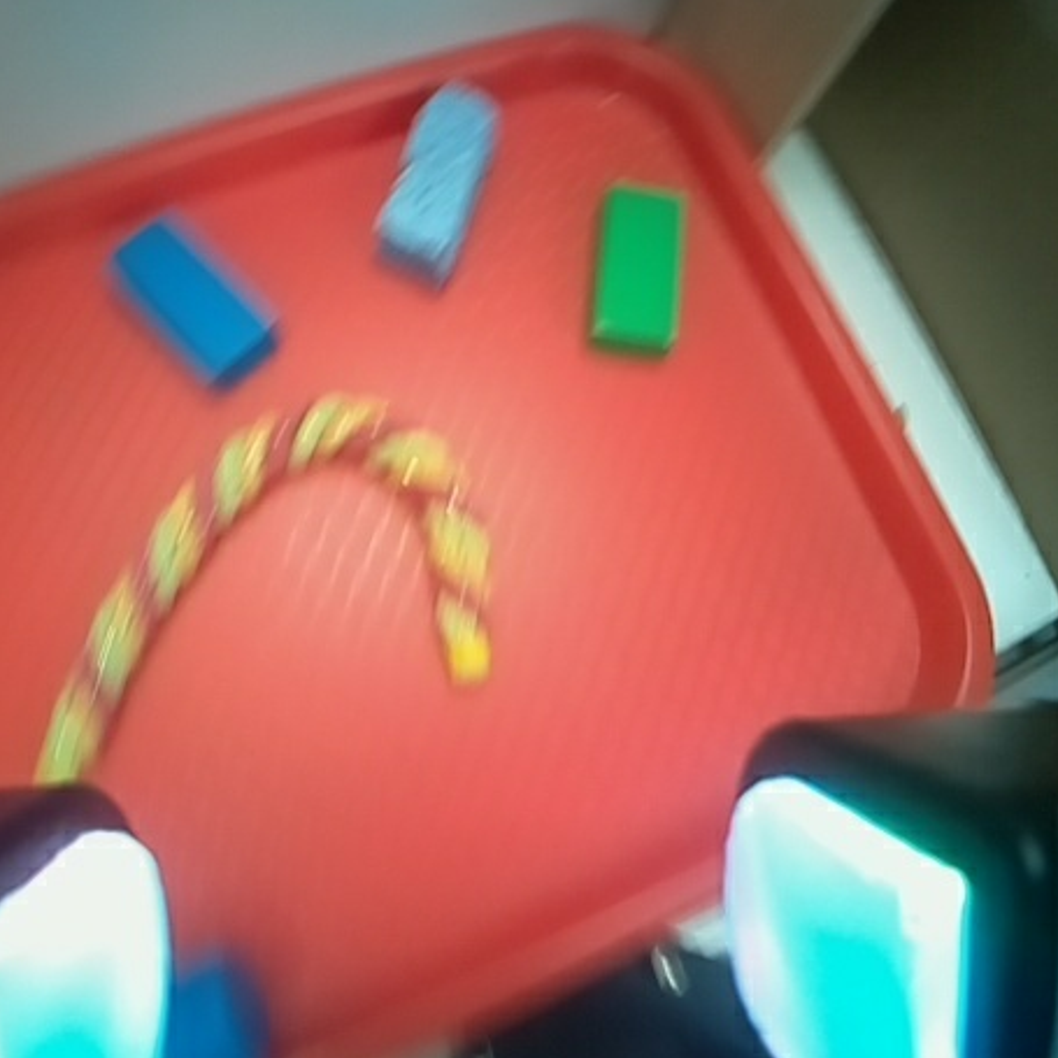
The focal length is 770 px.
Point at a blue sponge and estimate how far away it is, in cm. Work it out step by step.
Pixel: (440, 182)
Edges: (404, 167), (478, 194)
Apparent size = sqrt((478 - 404)^2 + (194 - 167)^2) = 79 px
True size: about 2.8 cm
Depth = focal length * true size / apparent size = 770 * 2.8 / 79 = 27.3 cm
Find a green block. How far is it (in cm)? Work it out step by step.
Pixel: (640, 266)
Edges: (597, 268), (683, 274)
Apparent size = sqrt((683 - 597)^2 + (274 - 268)^2) = 86 px
True size: about 3.1 cm
Depth = focal length * true size / apparent size = 770 * 3.1 / 86 = 27.8 cm
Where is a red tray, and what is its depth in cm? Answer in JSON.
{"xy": [728, 538], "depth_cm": 26.7}
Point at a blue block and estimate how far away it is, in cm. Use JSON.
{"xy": [191, 298], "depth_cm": 25.8}
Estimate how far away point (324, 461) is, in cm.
25.9
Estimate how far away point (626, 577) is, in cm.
26.1
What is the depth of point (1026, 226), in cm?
24.1
